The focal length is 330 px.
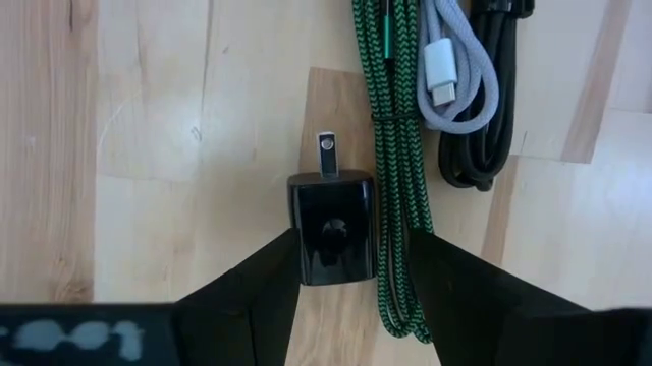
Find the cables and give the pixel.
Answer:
[393,163]

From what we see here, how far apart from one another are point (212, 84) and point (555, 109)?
0.500 ft

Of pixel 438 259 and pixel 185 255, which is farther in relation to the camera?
pixel 185 255

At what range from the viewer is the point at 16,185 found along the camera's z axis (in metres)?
0.139

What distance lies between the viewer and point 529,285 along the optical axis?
0.068 m

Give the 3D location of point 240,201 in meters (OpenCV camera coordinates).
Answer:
(-0.039, 0.007, 0.146)

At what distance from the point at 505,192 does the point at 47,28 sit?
0.679 feet

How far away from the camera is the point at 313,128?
0.469 feet

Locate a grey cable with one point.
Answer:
(454, 75)

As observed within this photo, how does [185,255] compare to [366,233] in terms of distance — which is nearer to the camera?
[366,233]

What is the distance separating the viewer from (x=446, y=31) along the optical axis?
121mm

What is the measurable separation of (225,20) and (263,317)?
0.121 meters

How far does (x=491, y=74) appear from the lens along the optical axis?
0.109 m

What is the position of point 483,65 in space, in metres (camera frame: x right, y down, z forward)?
(0.052, -0.041, 0.110)

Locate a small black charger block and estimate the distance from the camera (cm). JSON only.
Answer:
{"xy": [331, 233], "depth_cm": 11.7}

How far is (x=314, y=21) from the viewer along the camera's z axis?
0.447ft

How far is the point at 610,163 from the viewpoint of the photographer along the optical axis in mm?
154

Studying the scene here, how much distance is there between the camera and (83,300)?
14.9 centimetres

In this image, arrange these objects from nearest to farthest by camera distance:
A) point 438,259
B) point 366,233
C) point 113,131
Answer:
point 438,259 < point 366,233 < point 113,131

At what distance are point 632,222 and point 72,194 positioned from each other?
0.260m

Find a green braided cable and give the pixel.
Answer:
(392, 193)
